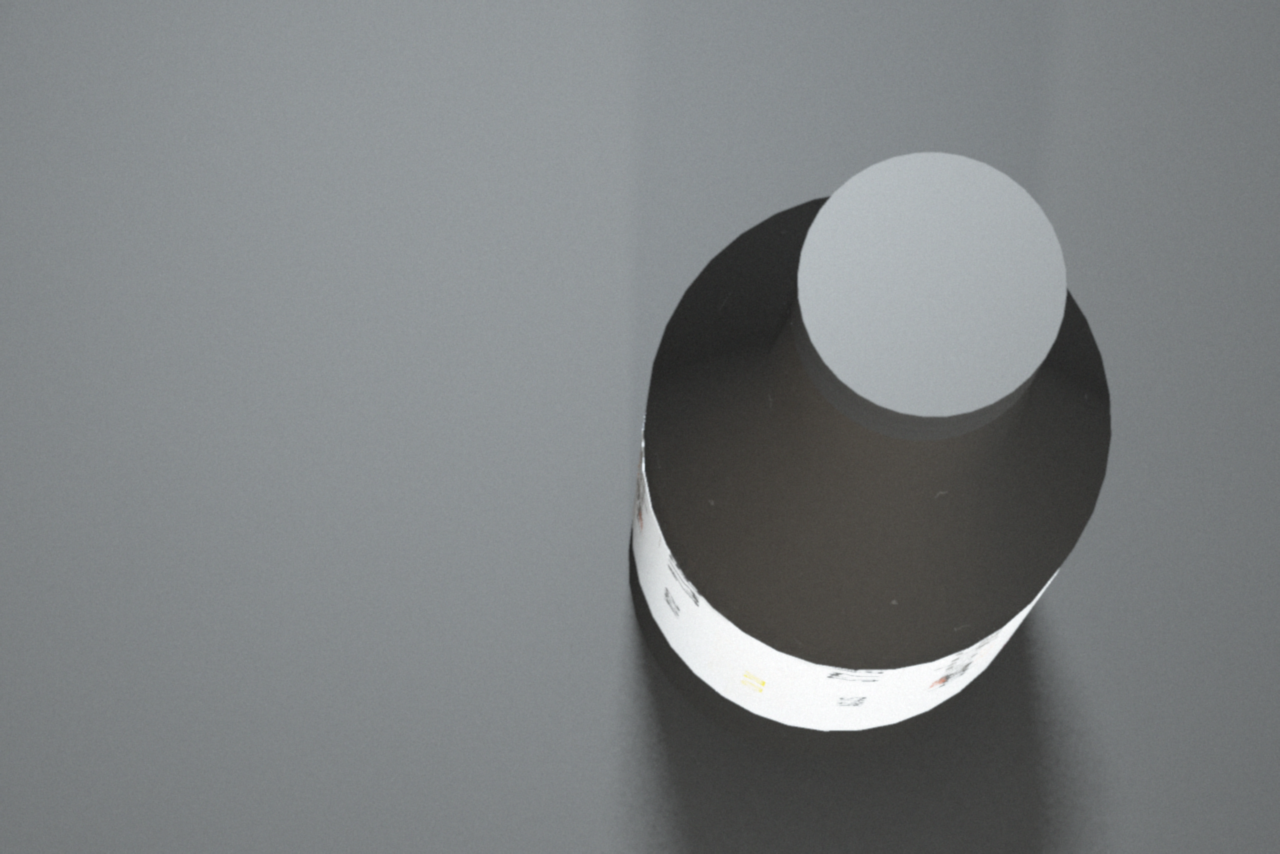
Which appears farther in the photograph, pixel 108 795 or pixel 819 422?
pixel 108 795

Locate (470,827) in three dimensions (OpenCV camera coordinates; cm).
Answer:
(-2.6, 6.1, 80.8)

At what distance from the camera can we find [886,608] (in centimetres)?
66.4

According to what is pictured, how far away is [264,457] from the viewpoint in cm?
81.6

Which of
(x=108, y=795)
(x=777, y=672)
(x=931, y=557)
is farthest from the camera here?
(x=108, y=795)

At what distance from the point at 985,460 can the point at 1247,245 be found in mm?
201

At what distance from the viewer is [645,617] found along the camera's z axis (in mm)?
792

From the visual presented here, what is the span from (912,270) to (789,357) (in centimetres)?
3.3

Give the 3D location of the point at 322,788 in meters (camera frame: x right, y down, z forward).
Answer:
(-0.049, 0.055, 0.808)

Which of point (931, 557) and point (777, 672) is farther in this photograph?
point (777, 672)

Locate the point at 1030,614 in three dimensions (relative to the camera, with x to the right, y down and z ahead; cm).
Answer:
(6.0, 2.9, 81.5)

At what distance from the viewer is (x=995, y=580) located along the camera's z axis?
66.6 centimetres

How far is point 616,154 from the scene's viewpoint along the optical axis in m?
0.825

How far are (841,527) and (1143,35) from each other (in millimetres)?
204

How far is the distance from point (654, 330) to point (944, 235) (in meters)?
0.235

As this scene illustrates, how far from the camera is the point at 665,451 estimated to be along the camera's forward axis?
673mm

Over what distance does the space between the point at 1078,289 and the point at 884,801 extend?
8.6cm

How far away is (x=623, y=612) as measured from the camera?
81.4 centimetres

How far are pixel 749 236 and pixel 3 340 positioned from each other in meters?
0.180

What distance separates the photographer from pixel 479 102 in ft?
2.710

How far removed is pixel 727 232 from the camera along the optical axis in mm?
824

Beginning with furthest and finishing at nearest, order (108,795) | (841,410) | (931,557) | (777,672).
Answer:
(108,795) → (777,672) → (931,557) → (841,410)
